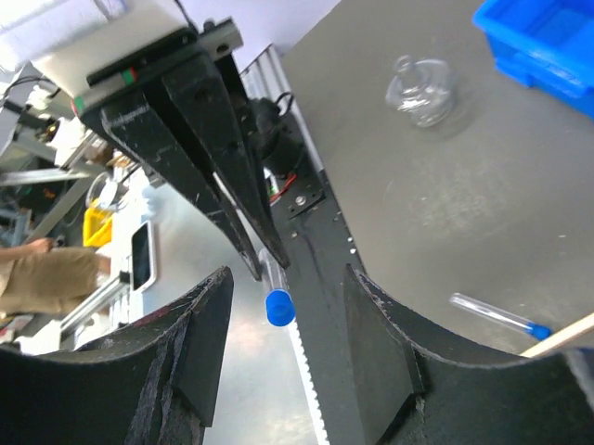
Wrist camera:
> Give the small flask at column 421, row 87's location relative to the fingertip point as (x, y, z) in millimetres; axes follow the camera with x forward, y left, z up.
[267, -147, 179]
